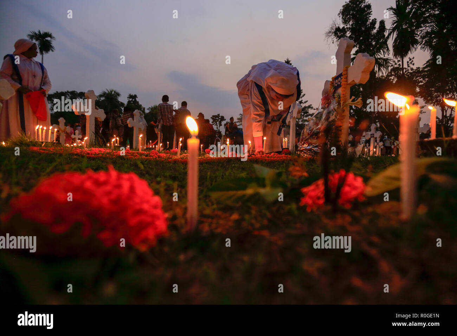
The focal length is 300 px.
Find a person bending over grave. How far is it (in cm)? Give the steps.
Position in the image: (267, 102)
Endpoints: (257, 153), (275, 60)
Size in the image = sqrt((275 - 257)^2 + (153 - 60)^2) = 95 px
True size ≈ 104.0 cm
Distance from the camera = focal length * true size / size in the image = 300 * 104.0 / 95 = 328.4 cm
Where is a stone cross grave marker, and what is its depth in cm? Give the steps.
Position in the image: (352, 77)
Endpoints: (343, 144), (353, 41)
Size in the image = sqrt((353 - 343)^2 + (144 - 41)^2) = 103 px
True size ≈ 78.8 cm
Distance from the camera = focal length * true size / size in the image = 300 * 78.8 / 103 = 229.5 cm
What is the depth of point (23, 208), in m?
0.703
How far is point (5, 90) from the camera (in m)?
1.982
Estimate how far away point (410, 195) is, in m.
0.760
